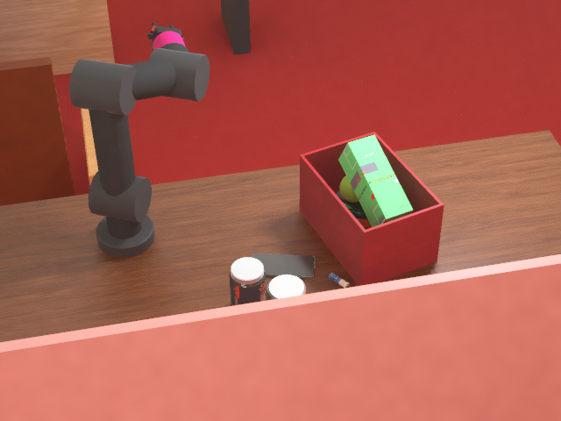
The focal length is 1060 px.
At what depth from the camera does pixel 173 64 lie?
89.57 inches

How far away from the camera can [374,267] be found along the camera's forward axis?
2324 millimetres

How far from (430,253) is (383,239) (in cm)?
16.0

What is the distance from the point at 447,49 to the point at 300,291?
8.057ft

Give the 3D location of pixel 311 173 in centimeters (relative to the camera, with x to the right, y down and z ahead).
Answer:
(7.1, -8.5, 240.7)

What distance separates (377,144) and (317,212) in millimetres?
225

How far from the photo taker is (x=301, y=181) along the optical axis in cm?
248.3

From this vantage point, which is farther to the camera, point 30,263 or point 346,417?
point 30,263

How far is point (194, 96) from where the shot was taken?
228.7 cm

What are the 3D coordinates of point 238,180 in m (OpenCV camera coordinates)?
(-0.104, -0.076, 2.642)

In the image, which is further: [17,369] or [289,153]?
[289,153]

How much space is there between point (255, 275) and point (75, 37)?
2360mm

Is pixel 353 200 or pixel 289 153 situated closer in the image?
pixel 353 200

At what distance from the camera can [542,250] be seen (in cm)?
243.8

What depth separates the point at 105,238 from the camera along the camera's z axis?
2432mm

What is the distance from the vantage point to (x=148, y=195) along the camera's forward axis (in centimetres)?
241.3

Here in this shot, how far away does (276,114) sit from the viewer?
4151 mm

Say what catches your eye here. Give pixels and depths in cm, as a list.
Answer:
- phone [287,265]: 239.7 cm
- can [285,287]: 230.6 cm
